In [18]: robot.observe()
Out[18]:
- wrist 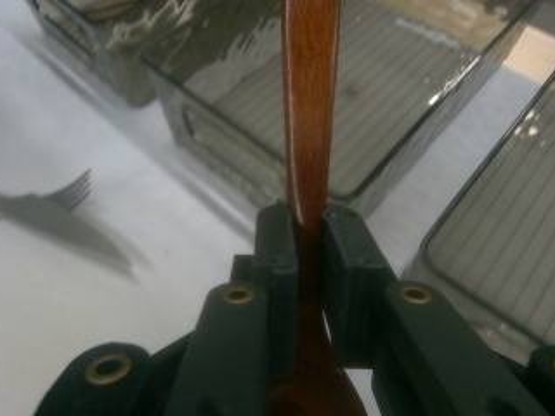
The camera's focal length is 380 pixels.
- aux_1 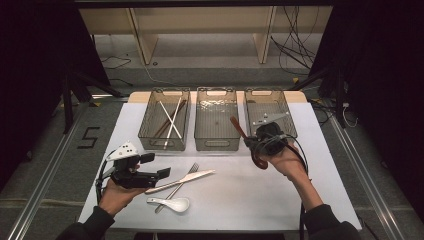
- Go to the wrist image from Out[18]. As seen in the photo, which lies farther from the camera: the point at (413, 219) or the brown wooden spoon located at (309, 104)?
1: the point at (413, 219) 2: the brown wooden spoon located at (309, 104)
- 1: the point at (413, 219)
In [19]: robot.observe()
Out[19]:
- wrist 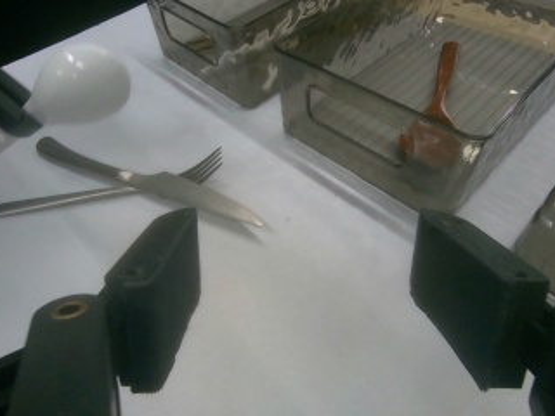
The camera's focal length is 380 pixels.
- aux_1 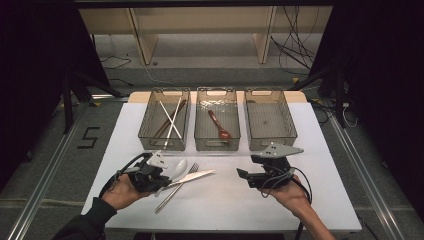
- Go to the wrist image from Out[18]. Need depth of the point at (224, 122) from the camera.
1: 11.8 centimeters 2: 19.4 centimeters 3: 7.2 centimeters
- 2: 19.4 centimeters
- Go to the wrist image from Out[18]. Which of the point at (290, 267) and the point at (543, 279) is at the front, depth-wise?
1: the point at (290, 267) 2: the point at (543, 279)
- 1: the point at (290, 267)
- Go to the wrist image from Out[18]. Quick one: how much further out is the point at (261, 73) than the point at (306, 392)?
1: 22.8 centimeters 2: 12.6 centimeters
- 1: 22.8 centimeters
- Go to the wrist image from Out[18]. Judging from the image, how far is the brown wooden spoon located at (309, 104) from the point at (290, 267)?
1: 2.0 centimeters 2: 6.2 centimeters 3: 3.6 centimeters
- 3: 3.6 centimeters
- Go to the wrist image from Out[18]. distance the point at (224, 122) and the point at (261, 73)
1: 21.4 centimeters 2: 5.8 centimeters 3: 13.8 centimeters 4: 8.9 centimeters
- 3: 13.8 centimeters
